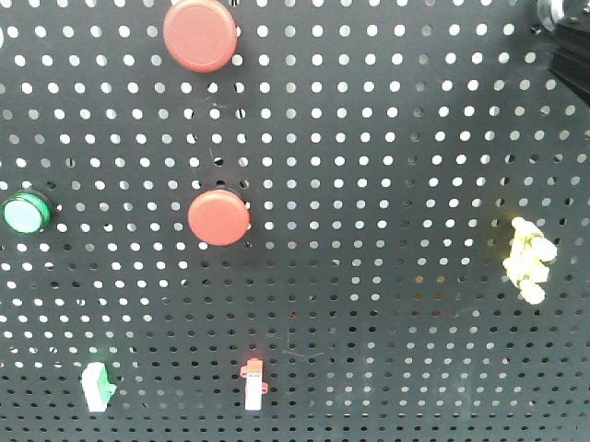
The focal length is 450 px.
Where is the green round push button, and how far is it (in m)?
(23, 213), 0.294 m
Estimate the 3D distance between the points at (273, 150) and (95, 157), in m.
0.115
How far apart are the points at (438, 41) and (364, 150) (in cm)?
7.6
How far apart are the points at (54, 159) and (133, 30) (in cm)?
9.9
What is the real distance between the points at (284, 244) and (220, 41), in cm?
14.2
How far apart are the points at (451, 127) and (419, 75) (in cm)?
4.0
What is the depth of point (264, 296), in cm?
34.2
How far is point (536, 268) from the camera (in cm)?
29.4
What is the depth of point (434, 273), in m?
0.338
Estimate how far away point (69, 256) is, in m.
0.326
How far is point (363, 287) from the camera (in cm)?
34.1
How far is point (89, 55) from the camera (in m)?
0.266
